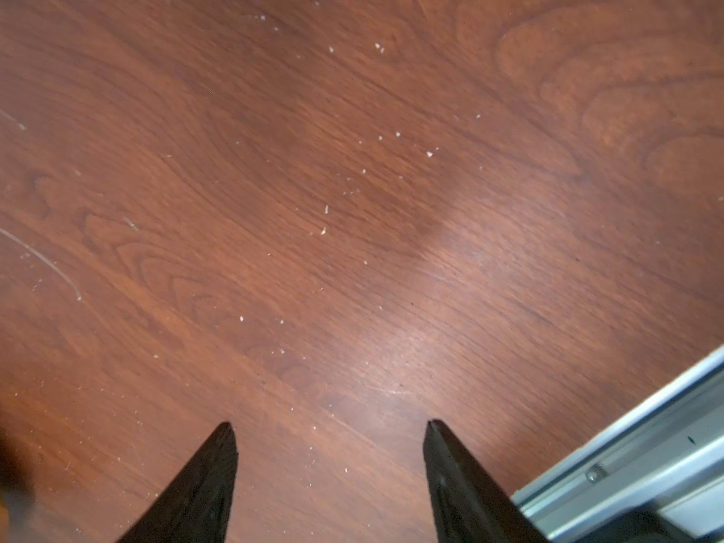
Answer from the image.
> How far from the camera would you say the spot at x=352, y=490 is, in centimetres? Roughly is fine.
20 centimetres
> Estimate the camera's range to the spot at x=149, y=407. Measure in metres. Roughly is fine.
0.20 metres
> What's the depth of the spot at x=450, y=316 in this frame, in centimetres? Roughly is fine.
15 centimetres
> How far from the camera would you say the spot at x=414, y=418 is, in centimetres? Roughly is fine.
17 centimetres
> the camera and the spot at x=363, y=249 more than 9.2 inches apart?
No
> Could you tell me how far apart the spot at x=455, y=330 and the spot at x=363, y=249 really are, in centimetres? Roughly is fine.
6 centimetres
